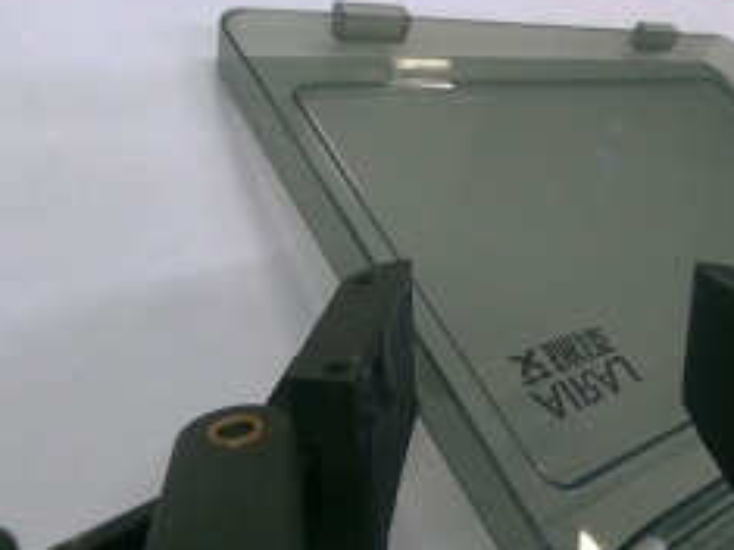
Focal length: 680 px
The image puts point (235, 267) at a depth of 0.137 meters.
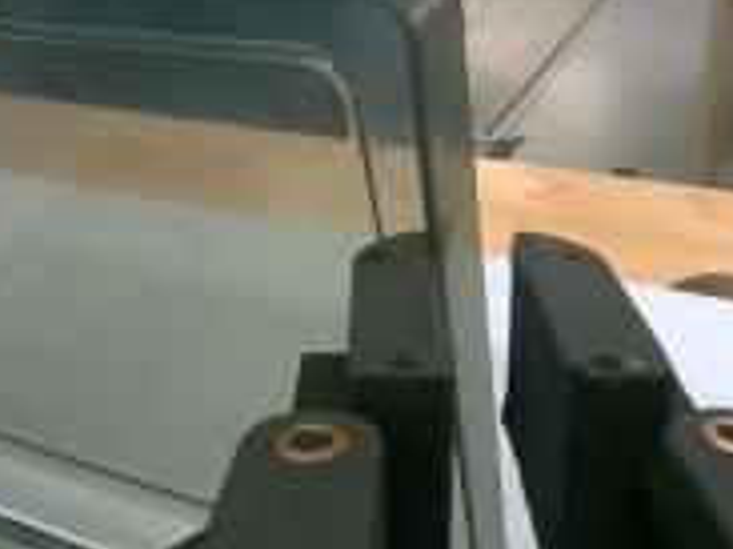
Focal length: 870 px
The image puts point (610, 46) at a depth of 2.126 meters.
